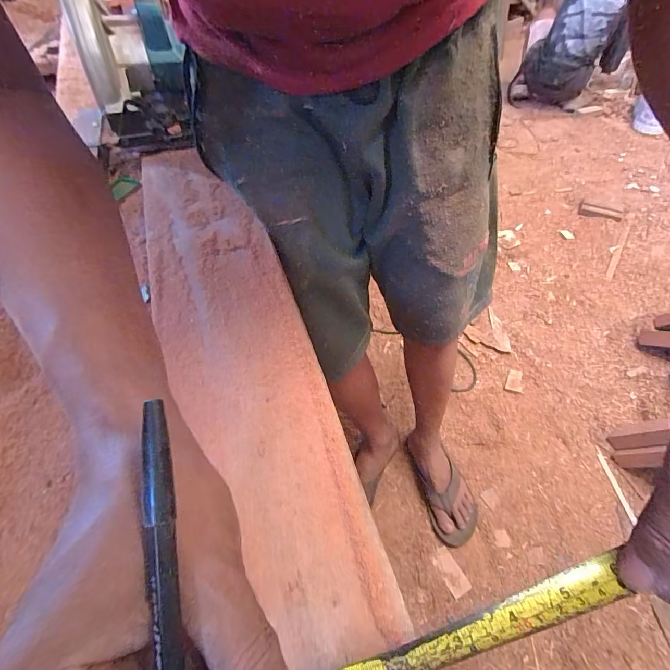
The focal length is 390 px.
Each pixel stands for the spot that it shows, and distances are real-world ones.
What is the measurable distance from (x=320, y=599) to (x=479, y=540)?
789 mm

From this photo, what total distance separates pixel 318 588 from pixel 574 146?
2.86m

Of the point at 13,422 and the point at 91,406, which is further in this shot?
the point at 13,422

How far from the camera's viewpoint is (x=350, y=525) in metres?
0.24

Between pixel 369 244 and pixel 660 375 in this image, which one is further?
pixel 660 375

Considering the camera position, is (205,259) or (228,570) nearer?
(228,570)

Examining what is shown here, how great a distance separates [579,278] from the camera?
55.44 inches

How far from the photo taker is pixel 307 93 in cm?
38.2

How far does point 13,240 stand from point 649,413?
132.4 cm

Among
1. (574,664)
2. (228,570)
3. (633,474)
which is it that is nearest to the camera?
(228,570)

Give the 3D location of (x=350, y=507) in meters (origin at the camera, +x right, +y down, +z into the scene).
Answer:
(0.012, 0.110, 0.245)

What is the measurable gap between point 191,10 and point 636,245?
196.2 cm

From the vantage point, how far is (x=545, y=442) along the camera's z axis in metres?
0.95

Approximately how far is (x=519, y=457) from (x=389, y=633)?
87.1 cm

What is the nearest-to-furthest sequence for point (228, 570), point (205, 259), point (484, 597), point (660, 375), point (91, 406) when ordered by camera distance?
point (228, 570) → point (91, 406) → point (205, 259) → point (484, 597) → point (660, 375)

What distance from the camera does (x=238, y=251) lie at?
0.41 m

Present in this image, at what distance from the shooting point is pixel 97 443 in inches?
6.35

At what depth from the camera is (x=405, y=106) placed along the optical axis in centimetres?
39.7

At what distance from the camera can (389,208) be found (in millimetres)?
478

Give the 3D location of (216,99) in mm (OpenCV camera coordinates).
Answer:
(-113, -232, 404)

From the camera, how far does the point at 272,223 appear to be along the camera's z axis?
0.42 m

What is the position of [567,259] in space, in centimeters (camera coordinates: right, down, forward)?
(96.2, -30.9, 150.3)

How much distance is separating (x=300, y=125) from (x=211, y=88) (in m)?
0.10
